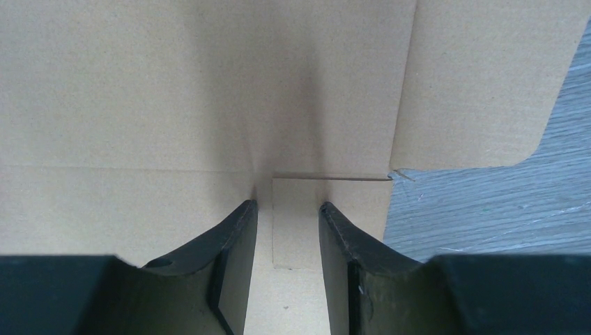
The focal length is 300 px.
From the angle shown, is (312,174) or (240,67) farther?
(312,174)

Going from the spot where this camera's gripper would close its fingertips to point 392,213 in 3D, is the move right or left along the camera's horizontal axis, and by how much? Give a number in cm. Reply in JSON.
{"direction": "right", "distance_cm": 5.4}

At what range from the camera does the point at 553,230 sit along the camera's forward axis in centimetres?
15.6

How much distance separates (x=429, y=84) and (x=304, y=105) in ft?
0.176

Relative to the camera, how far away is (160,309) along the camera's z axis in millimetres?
48

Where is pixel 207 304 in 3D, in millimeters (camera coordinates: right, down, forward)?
(-18, 28, 63)

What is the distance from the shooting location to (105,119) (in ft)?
0.450

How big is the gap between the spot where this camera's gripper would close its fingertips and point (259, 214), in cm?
1.6

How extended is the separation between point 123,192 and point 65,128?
0.040 metres

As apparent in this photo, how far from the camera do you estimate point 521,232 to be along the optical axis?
157 mm

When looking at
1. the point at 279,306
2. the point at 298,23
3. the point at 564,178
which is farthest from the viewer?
the point at 279,306

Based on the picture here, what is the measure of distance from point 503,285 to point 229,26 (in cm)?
12.2

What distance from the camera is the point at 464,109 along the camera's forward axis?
131mm

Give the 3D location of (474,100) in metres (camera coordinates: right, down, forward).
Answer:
(0.079, -0.030, 0.129)

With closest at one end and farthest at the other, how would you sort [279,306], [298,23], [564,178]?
1. [298,23]
2. [564,178]
3. [279,306]

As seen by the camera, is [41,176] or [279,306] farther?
[279,306]

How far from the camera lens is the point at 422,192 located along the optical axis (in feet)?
0.488

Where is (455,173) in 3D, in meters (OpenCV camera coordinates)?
(0.078, 0.001, 0.144)

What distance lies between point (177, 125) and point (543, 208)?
184 millimetres

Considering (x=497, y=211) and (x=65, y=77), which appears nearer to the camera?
(x=65, y=77)

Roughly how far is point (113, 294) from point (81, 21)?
130mm

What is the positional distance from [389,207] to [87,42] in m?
0.155

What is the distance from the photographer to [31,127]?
140 mm

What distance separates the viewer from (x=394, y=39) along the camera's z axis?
0.394 feet

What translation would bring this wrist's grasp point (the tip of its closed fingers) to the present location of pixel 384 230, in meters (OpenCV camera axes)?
(0.052, 0.013, 0.009)

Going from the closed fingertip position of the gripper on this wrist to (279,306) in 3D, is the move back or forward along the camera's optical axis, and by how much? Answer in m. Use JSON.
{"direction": "forward", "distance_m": 0.035}

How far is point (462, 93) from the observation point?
0.128 meters
